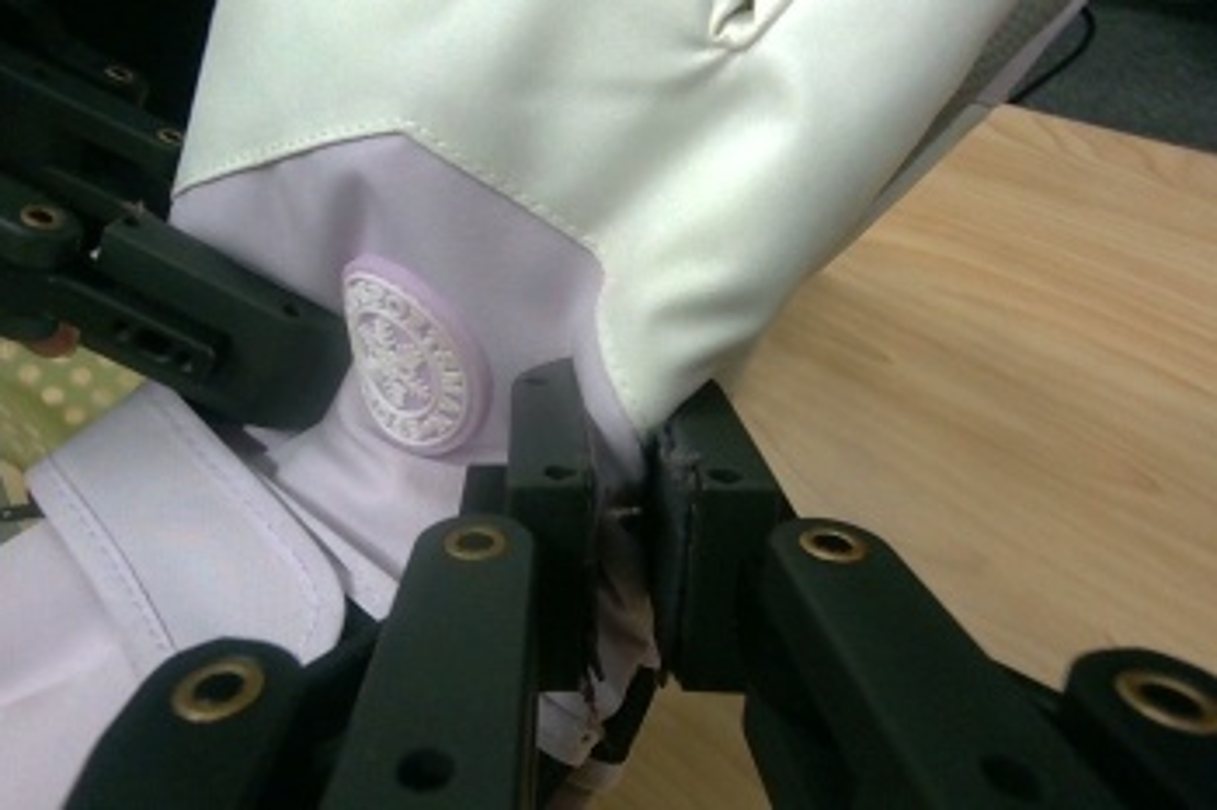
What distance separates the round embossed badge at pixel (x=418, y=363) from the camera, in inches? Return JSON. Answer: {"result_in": 4}
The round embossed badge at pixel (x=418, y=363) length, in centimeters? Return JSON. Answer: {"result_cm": 3}
